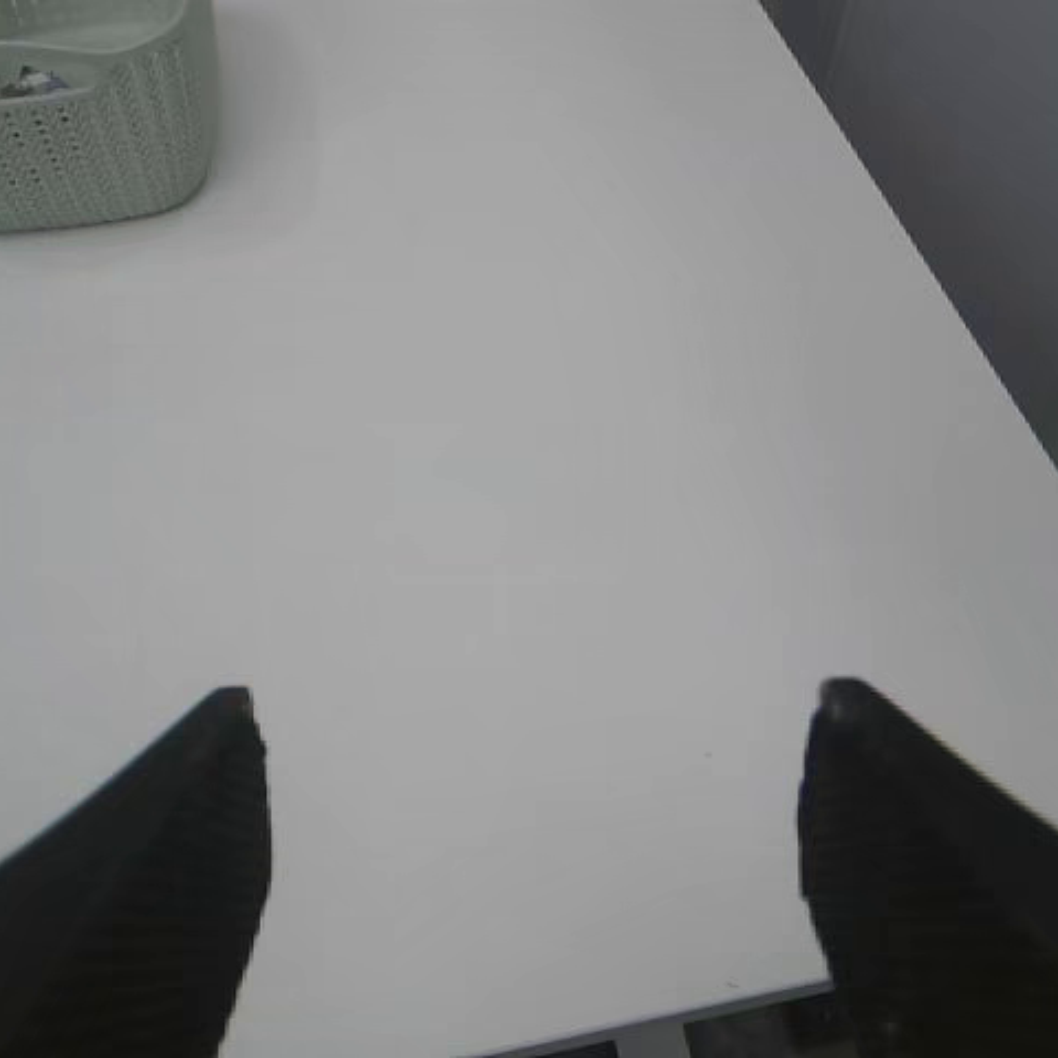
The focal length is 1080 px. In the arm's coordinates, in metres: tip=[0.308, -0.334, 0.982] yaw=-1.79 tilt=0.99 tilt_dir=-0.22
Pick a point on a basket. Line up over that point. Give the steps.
Basket: pixel (47, 113)
Where the gripper would land: (510, 992)
Error right in the image ~ -0.192 m
Error up in the image ~ 0.332 m
Image right, in the arm's axes = (cos(yaw), sin(yaw)) = (cos(-1.79), sin(-1.79)) = (-0.217, -0.976)
Image up, in the arm's axes = (-sin(yaw), cos(yaw)) = (0.976, -0.217)
Move = error right * image right + error up * image up = -0.192 * (-0.217, -0.976) + 0.332 * (0.976, -0.217) = (0.366, 0.115) m
Target = tip + move = (0.308, -0.334) + (0.366, 0.115) = (0.674, -0.219) m
Distance to move = sqrt(0.366**2 + 0.115**2) = 0.384 m
Lined up already (within 0.02 m)? 0.384 >= 0.02, so no
